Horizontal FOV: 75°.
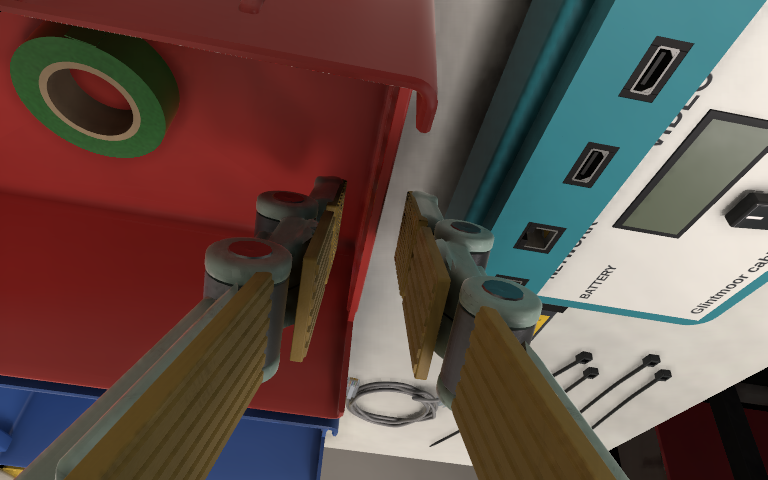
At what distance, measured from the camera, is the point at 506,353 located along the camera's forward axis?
0.105m

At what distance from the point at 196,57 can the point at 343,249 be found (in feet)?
0.449

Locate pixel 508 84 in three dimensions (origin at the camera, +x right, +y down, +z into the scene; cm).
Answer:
(4.9, -6.1, 19.7)

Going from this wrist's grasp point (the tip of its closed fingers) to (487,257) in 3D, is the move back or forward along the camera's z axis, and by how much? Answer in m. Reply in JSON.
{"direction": "back", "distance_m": 0.026}

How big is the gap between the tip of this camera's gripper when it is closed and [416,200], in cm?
2.4

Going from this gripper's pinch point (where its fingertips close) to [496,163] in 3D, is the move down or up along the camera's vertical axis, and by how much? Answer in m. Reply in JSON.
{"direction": "up", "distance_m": 0.030}

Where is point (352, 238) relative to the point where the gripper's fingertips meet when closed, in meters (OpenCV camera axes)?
(-0.014, 0.000, 0.106)

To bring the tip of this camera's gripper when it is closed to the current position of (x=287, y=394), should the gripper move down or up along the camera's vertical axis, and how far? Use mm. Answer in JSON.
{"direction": "down", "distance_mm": 78}

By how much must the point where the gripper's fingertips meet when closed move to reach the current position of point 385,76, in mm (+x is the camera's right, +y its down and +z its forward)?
(6, -30, -105)

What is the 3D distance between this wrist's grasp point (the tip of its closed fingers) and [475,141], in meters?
0.076

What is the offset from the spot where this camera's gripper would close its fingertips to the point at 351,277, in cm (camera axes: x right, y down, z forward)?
(-1.3, 2.2, 7.7)

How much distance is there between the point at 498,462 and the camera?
0.103 m

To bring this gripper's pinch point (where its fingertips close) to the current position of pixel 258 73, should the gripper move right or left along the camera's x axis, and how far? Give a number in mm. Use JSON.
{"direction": "left", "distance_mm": 50}

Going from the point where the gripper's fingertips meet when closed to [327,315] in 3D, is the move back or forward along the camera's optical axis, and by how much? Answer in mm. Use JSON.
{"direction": "forward", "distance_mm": 81}

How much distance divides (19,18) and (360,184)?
0.163 meters

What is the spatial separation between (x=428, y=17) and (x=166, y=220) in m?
0.237

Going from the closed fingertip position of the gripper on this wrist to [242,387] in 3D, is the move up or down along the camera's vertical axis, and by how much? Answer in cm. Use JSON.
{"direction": "down", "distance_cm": 3.4}

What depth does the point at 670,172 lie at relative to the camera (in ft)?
0.647

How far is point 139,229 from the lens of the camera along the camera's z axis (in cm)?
29.3

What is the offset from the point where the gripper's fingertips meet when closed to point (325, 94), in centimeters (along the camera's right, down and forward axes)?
(-2.1, -6.4, 2.6)
